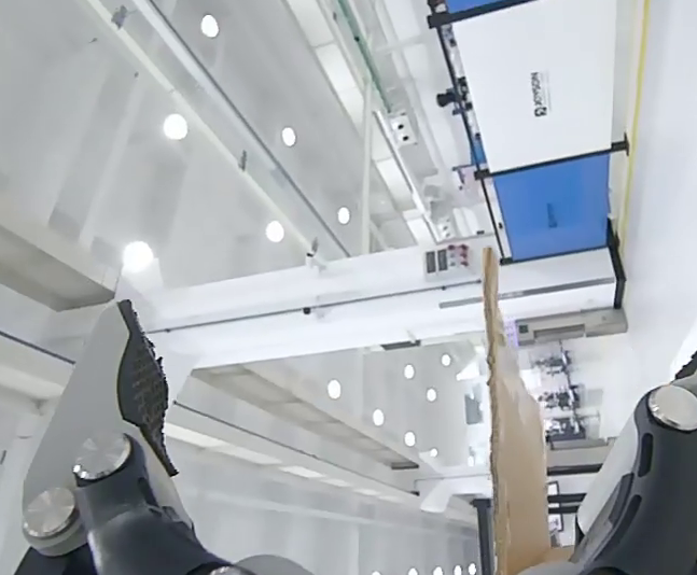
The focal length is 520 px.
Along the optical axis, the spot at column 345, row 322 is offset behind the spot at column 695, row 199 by 2.45 meters.
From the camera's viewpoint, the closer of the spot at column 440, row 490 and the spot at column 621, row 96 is the spot at column 621, row 96.
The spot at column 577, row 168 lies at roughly 3.67 meters from the camera.
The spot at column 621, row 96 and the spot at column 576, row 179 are 0.75 meters apart.
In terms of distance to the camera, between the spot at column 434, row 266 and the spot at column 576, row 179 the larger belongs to the spot at column 434, row 266.
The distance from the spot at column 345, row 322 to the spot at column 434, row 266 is 0.93 meters.
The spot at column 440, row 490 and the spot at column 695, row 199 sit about 5.75 meters from each other.
